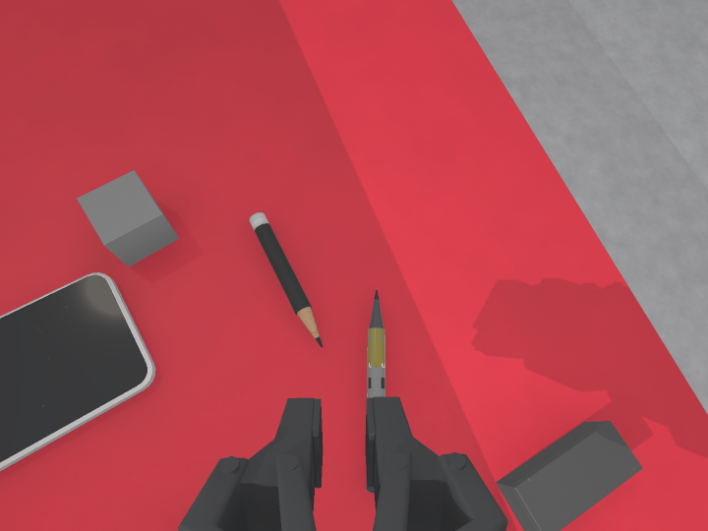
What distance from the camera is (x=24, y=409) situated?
219 millimetres

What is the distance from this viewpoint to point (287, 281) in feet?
0.830

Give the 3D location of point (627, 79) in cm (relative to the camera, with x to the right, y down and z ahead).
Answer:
(98.5, -67.0, 157.7)

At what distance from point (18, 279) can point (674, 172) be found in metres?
1.755

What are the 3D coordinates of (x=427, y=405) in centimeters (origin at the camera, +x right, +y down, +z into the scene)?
(4.1, 7.8, 24.5)

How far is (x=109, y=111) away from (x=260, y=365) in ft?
0.659

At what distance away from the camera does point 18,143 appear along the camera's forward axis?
0.920 ft

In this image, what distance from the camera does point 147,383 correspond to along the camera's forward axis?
232 millimetres

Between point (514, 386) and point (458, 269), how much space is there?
0.076 metres

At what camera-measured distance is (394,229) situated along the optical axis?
0.926 ft

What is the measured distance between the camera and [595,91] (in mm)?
1541

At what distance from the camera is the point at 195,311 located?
25.2 cm

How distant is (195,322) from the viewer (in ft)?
0.821

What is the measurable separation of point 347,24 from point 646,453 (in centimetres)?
35.3

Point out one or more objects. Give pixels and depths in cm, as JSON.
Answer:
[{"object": "cube", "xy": [128, 218], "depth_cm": 23.4}, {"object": "pen", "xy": [376, 358], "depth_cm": 24.2}, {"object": "block", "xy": [568, 477], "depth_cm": 21.5}]

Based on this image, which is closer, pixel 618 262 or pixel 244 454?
pixel 244 454

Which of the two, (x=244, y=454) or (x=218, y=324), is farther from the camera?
(x=218, y=324)

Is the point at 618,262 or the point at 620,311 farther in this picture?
the point at 618,262
